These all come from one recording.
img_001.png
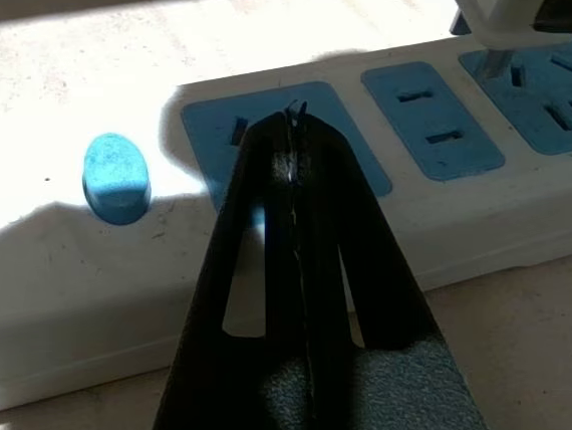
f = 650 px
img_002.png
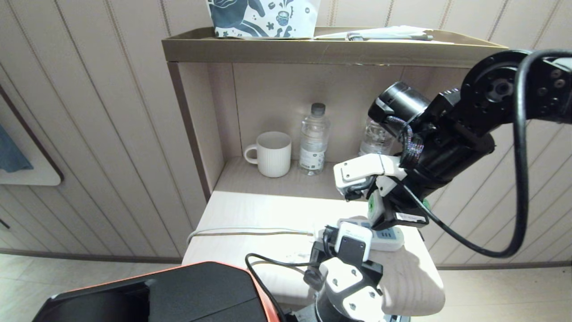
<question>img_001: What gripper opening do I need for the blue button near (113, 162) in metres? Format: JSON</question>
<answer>{"value_m": 0.011}</answer>
